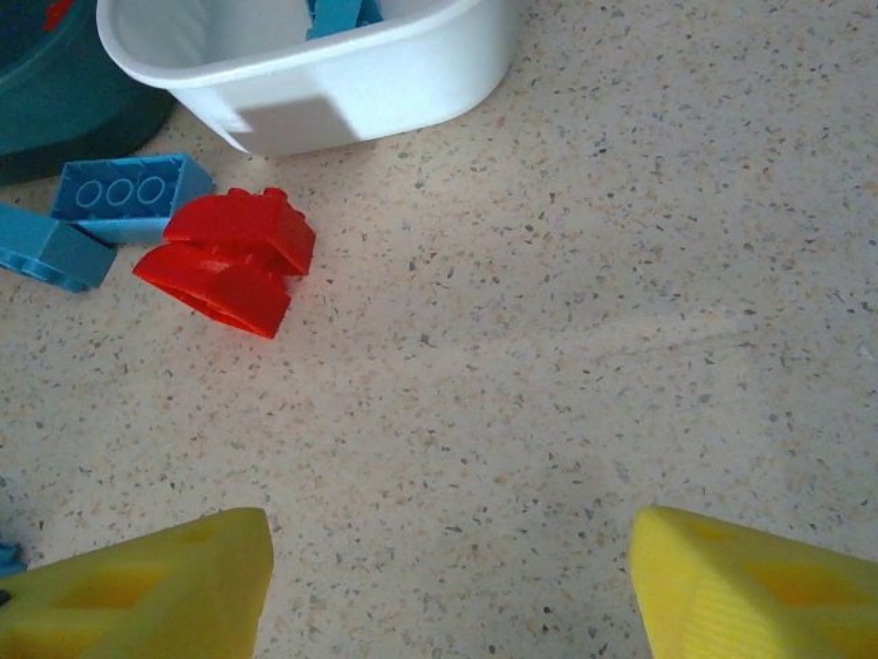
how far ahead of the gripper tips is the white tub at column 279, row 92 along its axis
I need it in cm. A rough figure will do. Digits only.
14
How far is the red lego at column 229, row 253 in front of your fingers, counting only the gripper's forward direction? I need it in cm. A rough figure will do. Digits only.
12
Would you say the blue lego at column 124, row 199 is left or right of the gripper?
left
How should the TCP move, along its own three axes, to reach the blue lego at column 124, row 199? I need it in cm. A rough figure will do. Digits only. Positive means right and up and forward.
[-14, 2, 17]
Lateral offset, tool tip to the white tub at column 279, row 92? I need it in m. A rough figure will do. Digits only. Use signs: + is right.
-0.06
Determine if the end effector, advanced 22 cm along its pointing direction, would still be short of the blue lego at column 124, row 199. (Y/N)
N.
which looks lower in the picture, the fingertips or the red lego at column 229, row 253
The fingertips.
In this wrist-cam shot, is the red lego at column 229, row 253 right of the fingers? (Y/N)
N.
